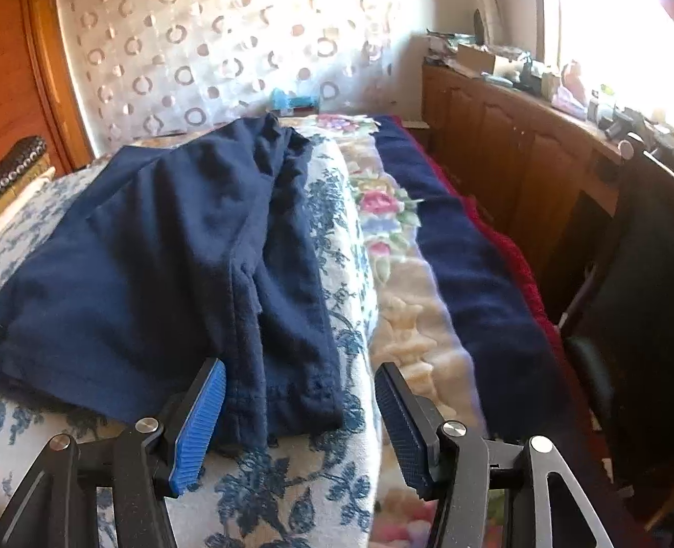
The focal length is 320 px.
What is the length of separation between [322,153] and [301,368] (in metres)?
0.25

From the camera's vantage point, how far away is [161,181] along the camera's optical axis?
0.729 ft

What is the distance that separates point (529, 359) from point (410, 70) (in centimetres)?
203.4

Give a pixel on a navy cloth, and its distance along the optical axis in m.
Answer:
(462, 262), 0.585 m

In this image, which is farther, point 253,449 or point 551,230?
point 551,230

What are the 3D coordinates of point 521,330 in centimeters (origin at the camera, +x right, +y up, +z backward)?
(30.7, -8.9, -44.9)

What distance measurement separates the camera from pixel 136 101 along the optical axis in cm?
162.2

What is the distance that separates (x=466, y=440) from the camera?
0.07m

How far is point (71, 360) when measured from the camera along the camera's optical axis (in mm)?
122

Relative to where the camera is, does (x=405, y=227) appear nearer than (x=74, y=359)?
No

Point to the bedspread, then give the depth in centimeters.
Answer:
(288, 497), 10.0 centimeters

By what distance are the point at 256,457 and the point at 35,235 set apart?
1.291ft

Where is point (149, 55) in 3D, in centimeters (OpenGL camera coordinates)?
(-117.1, 147.1, -142.8)

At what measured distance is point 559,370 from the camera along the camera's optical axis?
38.5cm

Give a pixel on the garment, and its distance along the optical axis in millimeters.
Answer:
(145, 277), 162 millimeters

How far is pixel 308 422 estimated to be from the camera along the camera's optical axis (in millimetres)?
123

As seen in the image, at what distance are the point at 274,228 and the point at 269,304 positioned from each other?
2.88 inches

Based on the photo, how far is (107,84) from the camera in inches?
57.68

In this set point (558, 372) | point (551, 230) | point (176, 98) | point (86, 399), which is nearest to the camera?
point (86, 399)

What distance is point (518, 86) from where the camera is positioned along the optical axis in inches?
44.71
